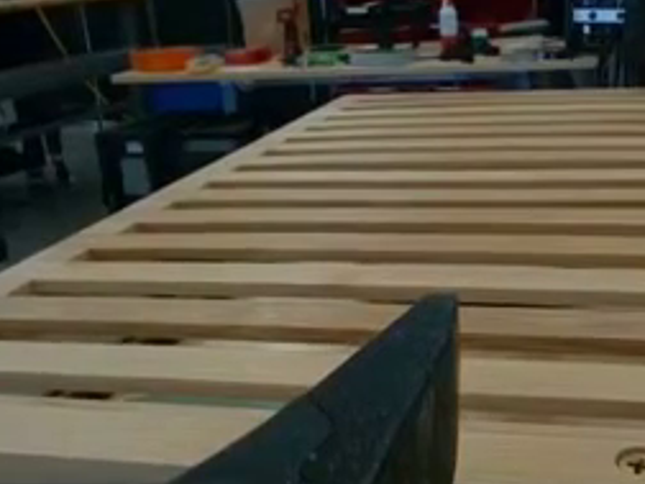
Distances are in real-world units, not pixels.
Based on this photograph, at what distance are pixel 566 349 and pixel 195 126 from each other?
3.263 m

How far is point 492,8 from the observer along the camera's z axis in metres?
3.773

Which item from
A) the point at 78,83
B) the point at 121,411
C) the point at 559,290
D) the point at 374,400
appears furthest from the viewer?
the point at 78,83

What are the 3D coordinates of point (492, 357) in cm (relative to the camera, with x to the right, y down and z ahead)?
(4.0, 2.7, 19.2)

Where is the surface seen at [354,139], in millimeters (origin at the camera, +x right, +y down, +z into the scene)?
(18, -54, 440)

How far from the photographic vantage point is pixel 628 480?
135 millimetres

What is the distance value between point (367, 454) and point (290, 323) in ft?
0.516

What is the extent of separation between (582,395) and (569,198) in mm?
143

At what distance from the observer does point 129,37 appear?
13.852 feet

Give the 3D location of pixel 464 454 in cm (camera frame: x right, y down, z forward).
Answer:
(2.6, 3.9, 15.1)

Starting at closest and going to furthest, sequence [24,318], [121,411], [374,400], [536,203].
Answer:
[374,400] < [121,411] < [24,318] < [536,203]

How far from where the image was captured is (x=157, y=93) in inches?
137.90

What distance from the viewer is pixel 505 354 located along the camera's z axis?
0.640 feet

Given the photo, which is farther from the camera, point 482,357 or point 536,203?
point 536,203

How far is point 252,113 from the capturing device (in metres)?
3.414

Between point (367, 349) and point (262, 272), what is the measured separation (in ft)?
0.582

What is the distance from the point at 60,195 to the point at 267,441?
169.34 inches

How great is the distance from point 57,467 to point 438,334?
106 mm

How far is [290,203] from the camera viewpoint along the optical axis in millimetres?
338

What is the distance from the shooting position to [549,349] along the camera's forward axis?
7.58 inches

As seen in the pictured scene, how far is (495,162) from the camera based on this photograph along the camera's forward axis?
1.179 ft

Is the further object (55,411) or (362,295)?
(362,295)

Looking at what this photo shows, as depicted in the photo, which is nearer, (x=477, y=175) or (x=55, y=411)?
(x=55, y=411)
